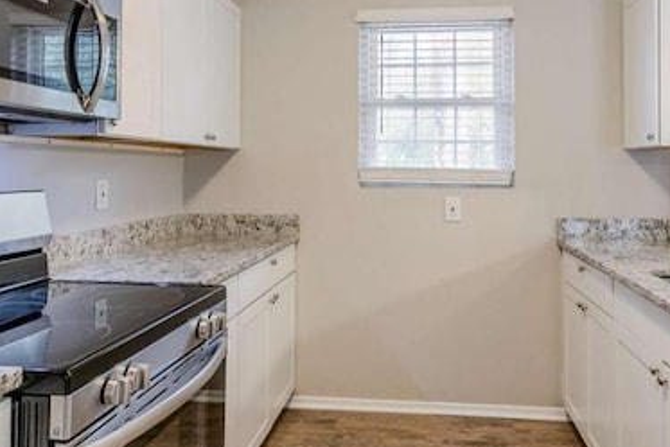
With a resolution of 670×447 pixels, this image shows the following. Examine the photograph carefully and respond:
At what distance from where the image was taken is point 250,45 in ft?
9.49

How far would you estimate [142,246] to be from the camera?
2.54 meters

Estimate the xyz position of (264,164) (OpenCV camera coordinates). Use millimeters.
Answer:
(-372, -330, 2943)

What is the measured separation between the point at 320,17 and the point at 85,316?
2.01 meters

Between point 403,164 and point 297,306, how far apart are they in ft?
3.11

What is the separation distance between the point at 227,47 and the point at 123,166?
79 cm

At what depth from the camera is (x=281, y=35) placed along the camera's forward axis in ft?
9.38

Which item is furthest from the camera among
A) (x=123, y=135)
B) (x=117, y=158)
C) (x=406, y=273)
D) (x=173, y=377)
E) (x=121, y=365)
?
(x=406, y=273)

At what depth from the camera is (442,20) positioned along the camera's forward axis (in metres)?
2.71

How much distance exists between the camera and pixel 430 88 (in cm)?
280

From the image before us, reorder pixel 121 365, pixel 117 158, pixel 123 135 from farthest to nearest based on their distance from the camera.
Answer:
pixel 117 158, pixel 123 135, pixel 121 365

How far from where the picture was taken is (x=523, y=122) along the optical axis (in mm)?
2695

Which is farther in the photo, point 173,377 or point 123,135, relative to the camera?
point 123,135

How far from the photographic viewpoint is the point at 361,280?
2915mm

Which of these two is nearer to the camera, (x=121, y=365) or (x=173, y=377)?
(x=121, y=365)

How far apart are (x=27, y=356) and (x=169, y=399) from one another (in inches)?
15.0

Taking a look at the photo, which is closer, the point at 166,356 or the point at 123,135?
the point at 166,356

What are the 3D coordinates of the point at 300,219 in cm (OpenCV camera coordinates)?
(-18, -3, 294)

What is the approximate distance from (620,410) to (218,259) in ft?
5.14

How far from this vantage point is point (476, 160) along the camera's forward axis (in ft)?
9.15

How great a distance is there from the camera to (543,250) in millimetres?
2749

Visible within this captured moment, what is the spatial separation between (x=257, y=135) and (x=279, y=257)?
719 mm

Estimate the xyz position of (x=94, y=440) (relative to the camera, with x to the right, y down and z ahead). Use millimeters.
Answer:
(-450, 404, 1105)
